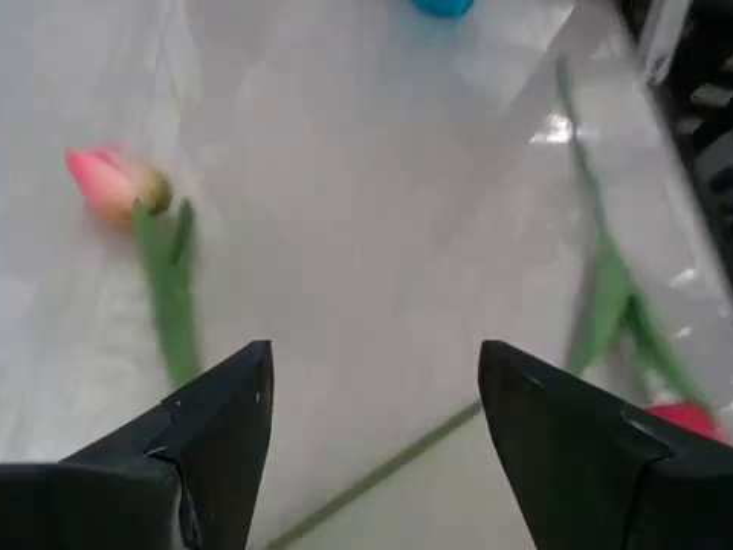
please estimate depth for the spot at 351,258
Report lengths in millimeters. From where the picture was taken, the spot at 351,258 is about 269 mm away.
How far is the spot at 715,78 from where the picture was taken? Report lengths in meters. The camera is separated from the spot at 715,78 by 0.54 m.
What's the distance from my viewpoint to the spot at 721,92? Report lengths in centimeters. The estimated depth of the spot at 721,92 from the camera is 55 cm.
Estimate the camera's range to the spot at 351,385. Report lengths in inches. In camera coordinates, the spot at 351,385 has a depth of 9 in.
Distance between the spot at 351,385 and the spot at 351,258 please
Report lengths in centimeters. Straight-line distance, the spot at 351,385 to the spot at 351,258: 7 cm.
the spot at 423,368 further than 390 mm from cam No.
